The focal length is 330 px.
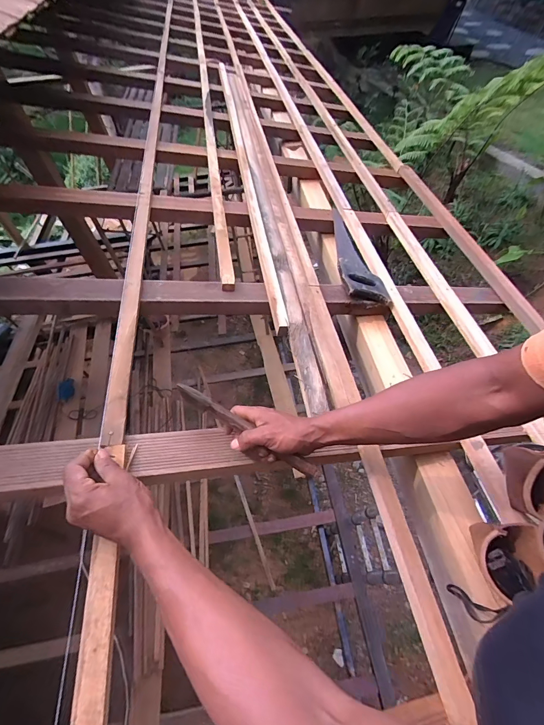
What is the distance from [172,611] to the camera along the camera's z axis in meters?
0.310

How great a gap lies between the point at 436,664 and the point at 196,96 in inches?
77.30

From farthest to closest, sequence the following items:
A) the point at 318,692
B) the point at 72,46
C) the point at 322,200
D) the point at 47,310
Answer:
1. the point at 72,46
2. the point at 322,200
3. the point at 47,310
4. the point at 318,692

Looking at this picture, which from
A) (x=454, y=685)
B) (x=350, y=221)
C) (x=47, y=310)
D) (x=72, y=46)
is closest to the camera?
(x=454, y=685)

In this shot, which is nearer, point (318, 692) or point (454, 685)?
point (318, 692)

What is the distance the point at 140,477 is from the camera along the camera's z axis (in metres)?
0.483

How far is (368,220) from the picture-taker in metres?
1.060

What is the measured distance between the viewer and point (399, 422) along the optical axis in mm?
418

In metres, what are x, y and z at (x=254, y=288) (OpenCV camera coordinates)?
(-0.041, -0.175, 0.775)

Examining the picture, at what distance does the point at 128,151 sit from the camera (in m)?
1.073

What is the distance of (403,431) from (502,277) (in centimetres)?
75.5

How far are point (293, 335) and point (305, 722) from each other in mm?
533

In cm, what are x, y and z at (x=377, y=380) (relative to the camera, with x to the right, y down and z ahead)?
(24.4, 4.1, 75.4)

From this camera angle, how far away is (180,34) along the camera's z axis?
186.9 centimetres

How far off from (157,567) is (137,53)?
2131 millimetres

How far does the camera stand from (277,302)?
699mm

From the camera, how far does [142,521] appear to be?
0.373 metres

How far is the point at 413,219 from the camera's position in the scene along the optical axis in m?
1.120

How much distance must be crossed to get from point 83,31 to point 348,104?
134.4 cm

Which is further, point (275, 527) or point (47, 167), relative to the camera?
point (275, 527)

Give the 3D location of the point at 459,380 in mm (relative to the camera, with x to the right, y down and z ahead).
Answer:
(219, 21, 381)

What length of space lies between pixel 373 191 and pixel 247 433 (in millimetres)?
1021

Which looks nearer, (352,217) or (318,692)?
(318,692)
